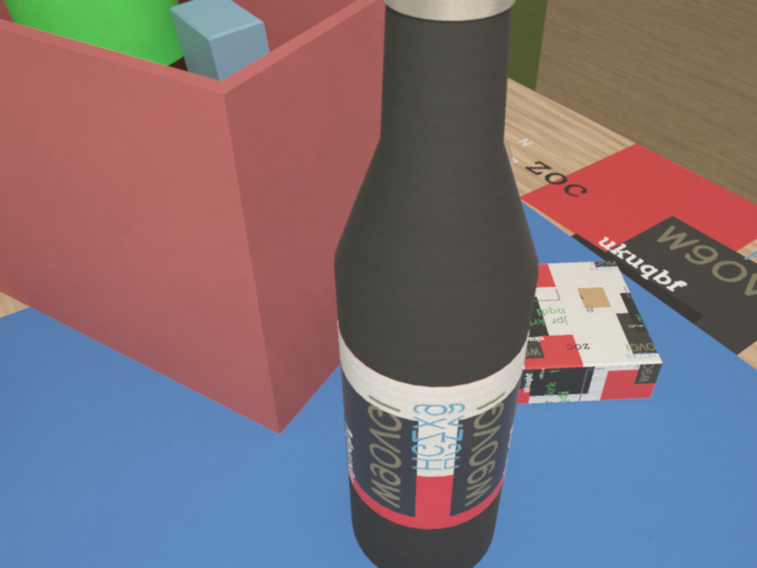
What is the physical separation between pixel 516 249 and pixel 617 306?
18.8 centimetres

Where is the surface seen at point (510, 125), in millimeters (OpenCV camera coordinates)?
(101, -121, 556)

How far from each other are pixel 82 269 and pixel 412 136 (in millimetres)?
229

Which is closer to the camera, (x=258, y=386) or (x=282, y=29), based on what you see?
(x=258, y=386)

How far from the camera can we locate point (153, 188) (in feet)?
0.901

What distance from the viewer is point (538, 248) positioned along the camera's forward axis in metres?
0.438

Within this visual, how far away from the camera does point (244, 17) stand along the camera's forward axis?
34.8cm

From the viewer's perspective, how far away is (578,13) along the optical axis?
248.0cm

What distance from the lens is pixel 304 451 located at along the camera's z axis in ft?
1.079

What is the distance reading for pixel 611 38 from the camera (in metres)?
2.321

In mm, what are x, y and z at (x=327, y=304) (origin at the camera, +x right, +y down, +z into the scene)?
(-23, 9, 335)

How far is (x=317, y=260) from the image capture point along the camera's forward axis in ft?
1.025

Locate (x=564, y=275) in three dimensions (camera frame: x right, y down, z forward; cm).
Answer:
(9.7, -0.4, 37.9)

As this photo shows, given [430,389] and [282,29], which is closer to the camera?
[430,389]

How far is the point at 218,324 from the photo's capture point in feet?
1.011

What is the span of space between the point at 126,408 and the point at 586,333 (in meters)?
0.223

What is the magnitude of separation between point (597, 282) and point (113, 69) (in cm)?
25.0

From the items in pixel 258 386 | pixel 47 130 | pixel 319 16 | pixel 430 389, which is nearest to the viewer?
pixel 430 389

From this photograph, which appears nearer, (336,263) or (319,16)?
(336,263)

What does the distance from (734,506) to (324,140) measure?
228 millimetres

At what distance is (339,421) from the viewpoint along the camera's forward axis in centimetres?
34.2

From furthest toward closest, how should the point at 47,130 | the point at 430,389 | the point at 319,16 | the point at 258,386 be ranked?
the point at 319,16 > the point at 258,386 > the point at 47,130 > the point at 430,389

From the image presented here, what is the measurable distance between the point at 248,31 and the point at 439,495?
23.0 cm
